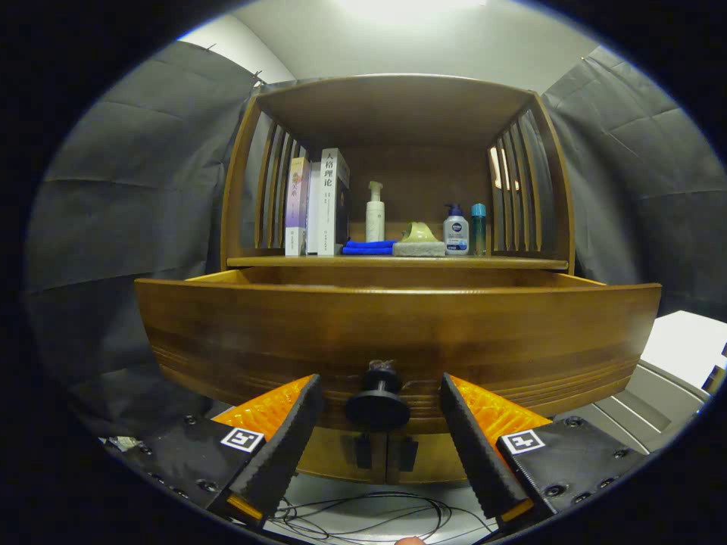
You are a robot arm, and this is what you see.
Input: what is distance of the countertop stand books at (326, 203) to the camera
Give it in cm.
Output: 50.1 centimeters
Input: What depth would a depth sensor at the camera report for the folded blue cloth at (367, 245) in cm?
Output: 51.9 centimeters
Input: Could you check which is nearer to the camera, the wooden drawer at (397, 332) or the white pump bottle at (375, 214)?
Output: the wooden drawer
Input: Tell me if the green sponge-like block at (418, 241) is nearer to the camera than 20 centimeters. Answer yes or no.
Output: no
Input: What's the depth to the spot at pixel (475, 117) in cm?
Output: 42.5 centimeters
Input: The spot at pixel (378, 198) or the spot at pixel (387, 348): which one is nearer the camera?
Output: the spot at pixel (387, 348)
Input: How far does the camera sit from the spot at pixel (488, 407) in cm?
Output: 9.1 centimeters
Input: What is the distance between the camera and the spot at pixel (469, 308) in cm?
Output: 13.2 centimeters
